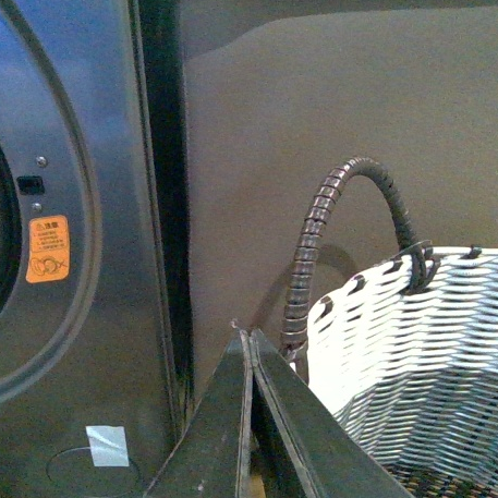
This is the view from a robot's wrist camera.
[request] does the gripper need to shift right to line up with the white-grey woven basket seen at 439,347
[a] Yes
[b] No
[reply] [a] Yes
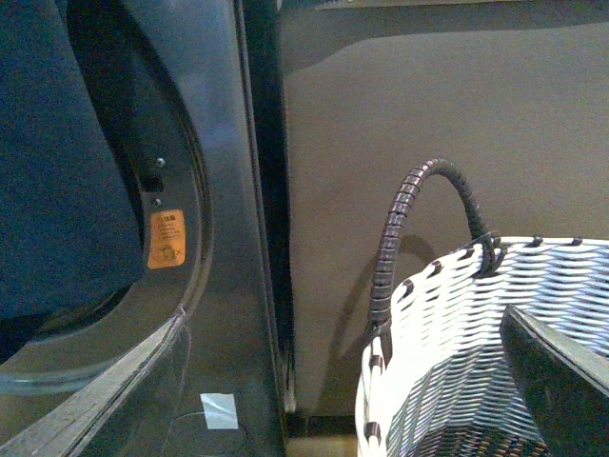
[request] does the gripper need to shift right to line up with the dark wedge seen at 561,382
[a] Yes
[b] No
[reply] [a] Yes
